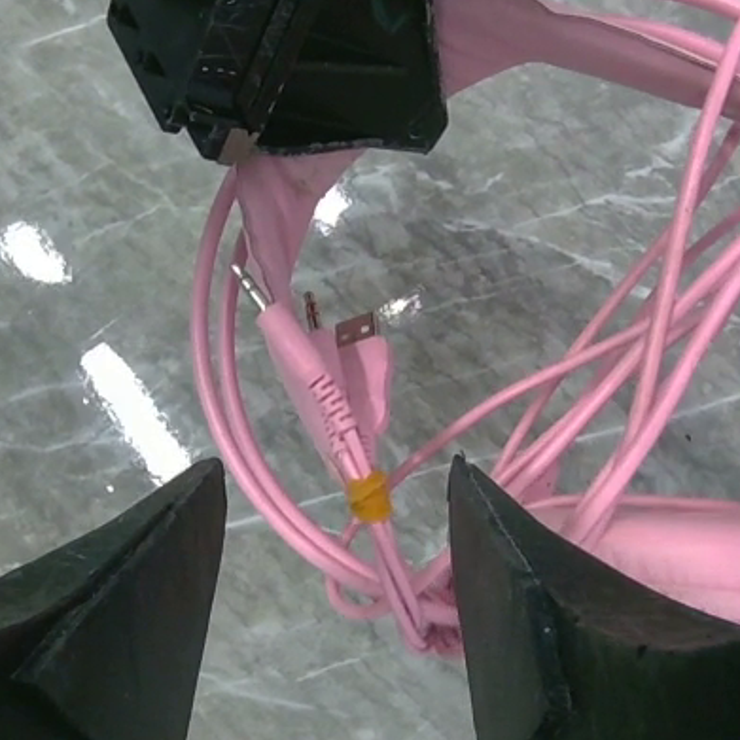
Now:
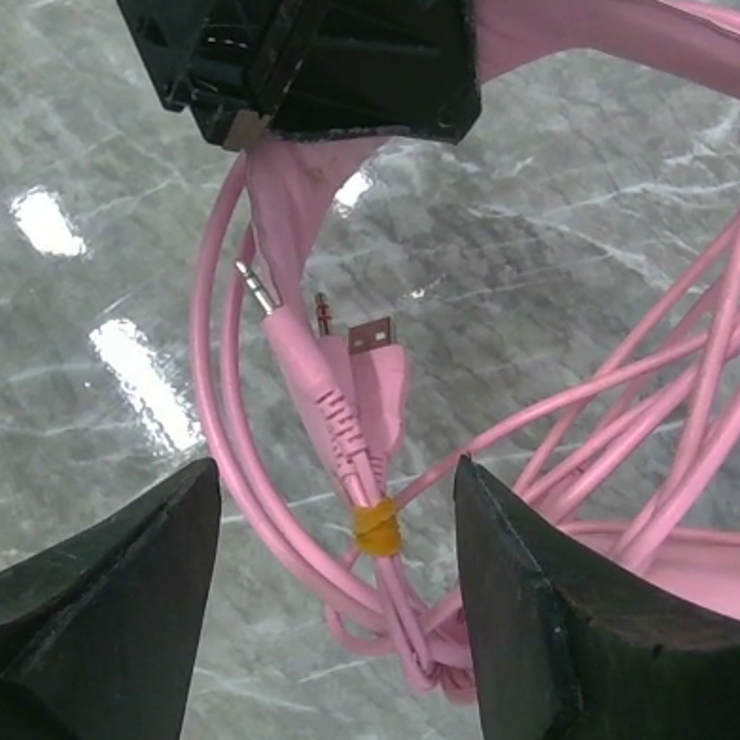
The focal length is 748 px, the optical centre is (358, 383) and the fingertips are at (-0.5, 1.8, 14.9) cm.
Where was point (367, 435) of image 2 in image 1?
[356, 414]
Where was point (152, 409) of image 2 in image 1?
[147, 424]
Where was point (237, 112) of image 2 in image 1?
[229, 131]
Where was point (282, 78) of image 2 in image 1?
[267, 100]
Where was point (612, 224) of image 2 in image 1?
[579, 234]
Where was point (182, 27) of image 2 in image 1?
[178, 59]
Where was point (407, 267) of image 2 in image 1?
[387, 280]
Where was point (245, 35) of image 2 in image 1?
[234, 63]
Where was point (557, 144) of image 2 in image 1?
[524, 161]
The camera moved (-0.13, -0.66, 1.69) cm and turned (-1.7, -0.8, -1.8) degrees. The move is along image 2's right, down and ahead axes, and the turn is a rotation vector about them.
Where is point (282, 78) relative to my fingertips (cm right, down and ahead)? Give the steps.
Match in image 1: (267, 100)
Lens distortion: small
Without the rotation = (267, 100) rotated by (1.7, 0.8, 1.8) degrees = (286, 72)
Parallax in y = 72 - 78 = -6 px, too small to triangulate
Depth by eye: about 14.2 cm
Right of the camera = (x - centre x) * depth / focal length = (282 - 358) * 14.2 / 748 = -1.4 cm
Down from the camera = (y - centre y) * depth / focal length = (78 - 383) * 14.2 / 748 = -5.8 cm
Offset = (right, down, depth) - fingertips = (-1.4, -5.8, 14.2) - (-0.5, 1.8, 14.9) = (-0.9, -7.6, -0.7) cm
Between the fingers? no
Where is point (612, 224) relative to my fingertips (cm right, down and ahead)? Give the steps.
Match in image 1: (579, 234)
Lens distortion: small
Without the rotation = (579, 234) rotated by (1.7, 0.8, 1.8) degrees = (597, 217)
Parallax in x = 597 - 612 = -15 px
Pixels from centre = 597 - 358 = 239 px
Depth = (focal length * move right - pixels from centre * move ahead) / parallax = (748 * (-0.13) - 239 * 1.69) / (-15) = (-97.24 - 403.91) / (-15) = -501.15 / (-15) = 33.4 cm
Right of the camera = (x - centre x) * depth / focal length = (612 - 358) * 33.4 / 748 = 11.3 cm
Down from the camera = (y - centre y) * depth / focal length = (224 - 383) * 33.4 / 748 = -7.1 cm
Offset = (right, down, depth) - fingertips = (11.3, -7.1, 33.4) - (-0.5, 1.8, 14.9) = (11.8, -8.9, 18.5) cm
Between the fingers? no
